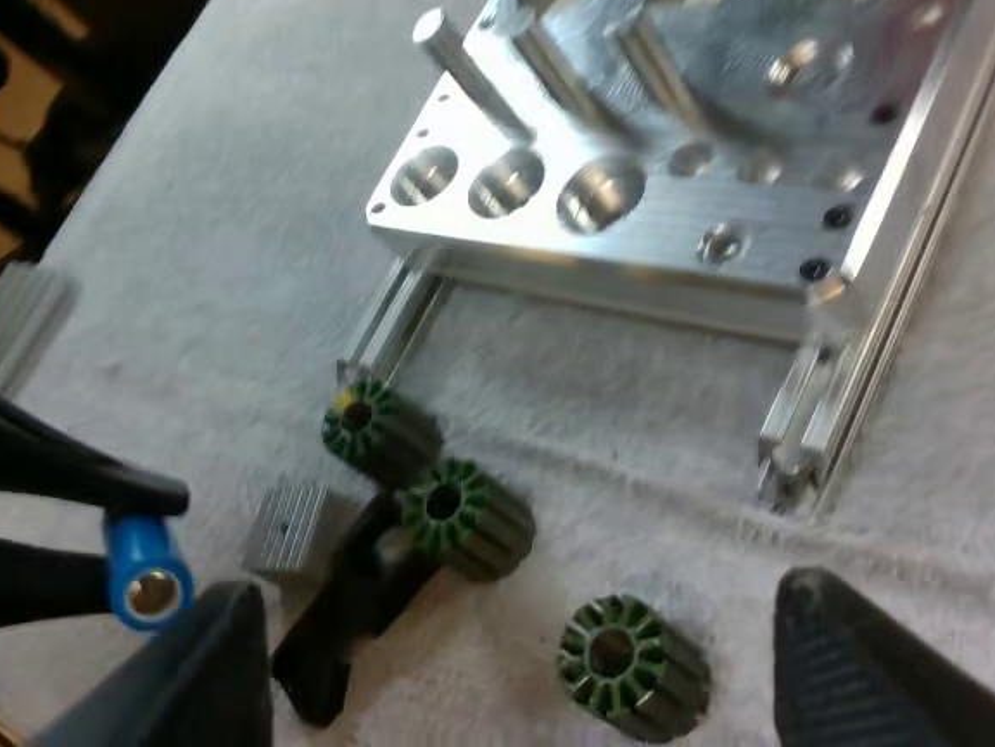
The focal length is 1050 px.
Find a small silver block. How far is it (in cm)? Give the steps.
Position in the image: (291, 526)
Edge pixels: (277, 583), (320, 485)
Size in the image = √((320 − 277)² + (583 − 485)²) = 107 px
Actual size ≈ 4.7 cm
Distance = focal length × actual size ÷ size in the image = 1050 × 4.7 ÷ 107 = 46.1 cm
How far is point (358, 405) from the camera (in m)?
0.47
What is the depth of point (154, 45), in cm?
106.0
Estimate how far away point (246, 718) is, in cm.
10.6
